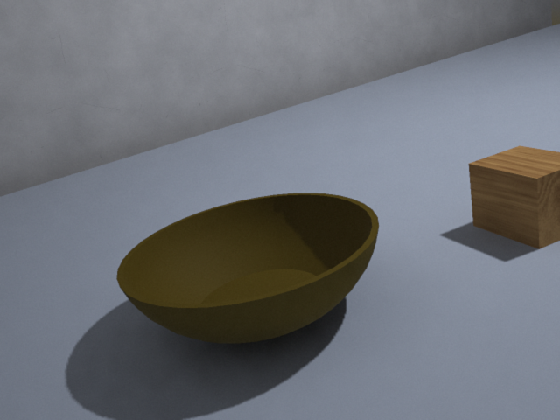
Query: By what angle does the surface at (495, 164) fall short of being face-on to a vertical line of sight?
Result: 1°
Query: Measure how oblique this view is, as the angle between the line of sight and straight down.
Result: 71°
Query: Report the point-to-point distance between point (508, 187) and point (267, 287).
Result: 13.0 cm
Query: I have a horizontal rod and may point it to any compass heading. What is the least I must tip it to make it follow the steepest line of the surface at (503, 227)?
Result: 90°
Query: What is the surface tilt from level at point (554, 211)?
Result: 90°
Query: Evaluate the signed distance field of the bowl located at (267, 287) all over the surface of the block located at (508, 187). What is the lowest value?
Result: 7.0 cm
